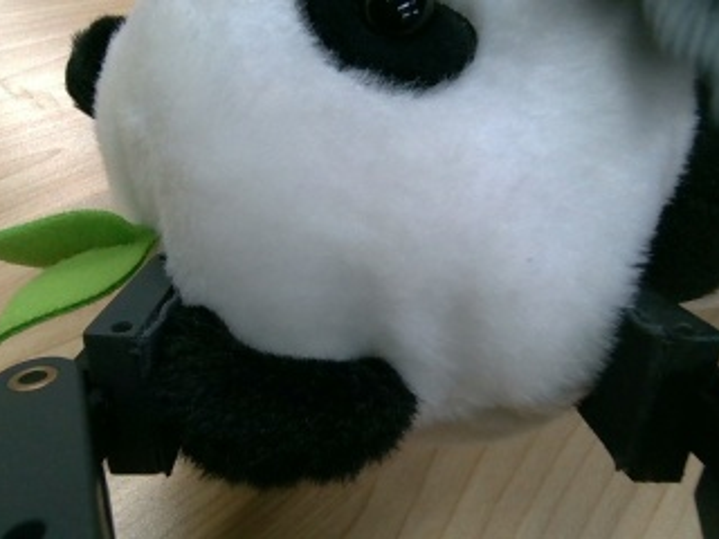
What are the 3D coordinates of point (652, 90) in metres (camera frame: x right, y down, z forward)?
(0.039, -0.024, 0.067)

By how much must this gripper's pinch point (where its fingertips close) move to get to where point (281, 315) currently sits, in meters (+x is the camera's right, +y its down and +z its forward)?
(-0.012, 0.004, -0.047)

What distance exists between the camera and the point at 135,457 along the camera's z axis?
7.0 cm

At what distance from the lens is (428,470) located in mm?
128

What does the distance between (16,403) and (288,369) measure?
0.113 ft

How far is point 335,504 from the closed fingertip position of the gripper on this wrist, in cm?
5.6

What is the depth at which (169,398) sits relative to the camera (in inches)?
2.55

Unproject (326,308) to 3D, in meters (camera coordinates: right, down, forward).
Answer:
(-0.004, 0.005, 0.064)

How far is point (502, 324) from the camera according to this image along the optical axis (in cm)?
6.4

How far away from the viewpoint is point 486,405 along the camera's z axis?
2.79 inches

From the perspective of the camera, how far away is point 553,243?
63 millimetres

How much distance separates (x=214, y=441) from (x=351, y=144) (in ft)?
0.135

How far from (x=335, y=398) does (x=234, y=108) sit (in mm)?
40

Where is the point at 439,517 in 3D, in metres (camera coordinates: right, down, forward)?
(0.020, 0.061, 0.122)

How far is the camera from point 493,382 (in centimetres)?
6.8

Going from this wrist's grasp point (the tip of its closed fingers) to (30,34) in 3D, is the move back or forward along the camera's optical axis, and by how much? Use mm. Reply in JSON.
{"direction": "forward", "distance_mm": 91}

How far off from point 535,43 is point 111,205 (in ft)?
0.465

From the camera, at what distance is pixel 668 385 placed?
6.6 cm

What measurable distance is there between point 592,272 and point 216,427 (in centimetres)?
5.3

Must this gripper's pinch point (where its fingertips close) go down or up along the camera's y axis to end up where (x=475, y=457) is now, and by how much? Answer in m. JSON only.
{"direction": "down", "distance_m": 0.048}

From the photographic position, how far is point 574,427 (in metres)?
0.146

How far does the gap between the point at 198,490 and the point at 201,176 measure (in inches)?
3.29
